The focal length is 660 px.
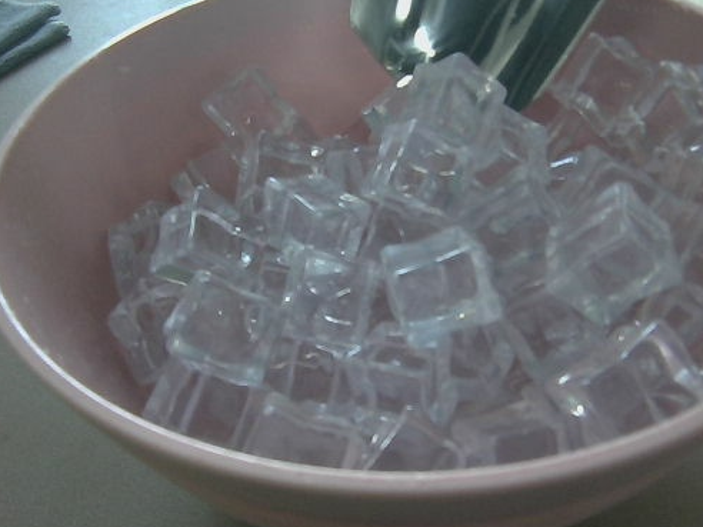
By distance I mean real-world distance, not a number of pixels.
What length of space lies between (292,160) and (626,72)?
0.356 feet

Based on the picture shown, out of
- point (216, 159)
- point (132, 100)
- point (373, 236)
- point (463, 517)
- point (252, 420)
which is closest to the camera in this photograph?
point (463, 517)

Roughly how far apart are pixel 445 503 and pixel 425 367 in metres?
0.069

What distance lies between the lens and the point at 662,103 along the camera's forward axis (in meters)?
0.195

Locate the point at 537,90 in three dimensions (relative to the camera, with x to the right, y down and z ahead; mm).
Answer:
(57, -53, 203)

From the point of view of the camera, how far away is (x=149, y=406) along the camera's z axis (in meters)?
0.166

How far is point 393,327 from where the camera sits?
0.170 metres

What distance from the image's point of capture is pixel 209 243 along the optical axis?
0.623 ft

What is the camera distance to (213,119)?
231 millimetres

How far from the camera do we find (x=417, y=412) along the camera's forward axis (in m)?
0.161

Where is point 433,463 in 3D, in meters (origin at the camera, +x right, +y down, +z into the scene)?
(0.018, 0.044, 0.146)

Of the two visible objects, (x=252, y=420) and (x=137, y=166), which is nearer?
(x=252, y=420)

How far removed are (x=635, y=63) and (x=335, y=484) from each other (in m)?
0.172

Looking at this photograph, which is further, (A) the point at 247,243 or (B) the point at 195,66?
(B) the point at 195,66

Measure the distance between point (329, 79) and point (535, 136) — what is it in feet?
0.277

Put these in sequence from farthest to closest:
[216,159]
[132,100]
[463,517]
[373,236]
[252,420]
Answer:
[216,159], [132,100], [373,236], [252,420], [463,517]

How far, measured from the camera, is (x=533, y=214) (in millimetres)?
179

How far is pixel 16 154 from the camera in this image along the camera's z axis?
0.169 meters

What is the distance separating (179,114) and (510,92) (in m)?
0.108

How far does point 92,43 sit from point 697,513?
0.423 m

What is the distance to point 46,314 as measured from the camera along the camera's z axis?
15.2 centimetres

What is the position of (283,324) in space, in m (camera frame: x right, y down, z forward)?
(-0.018, 0.016, 0.174)
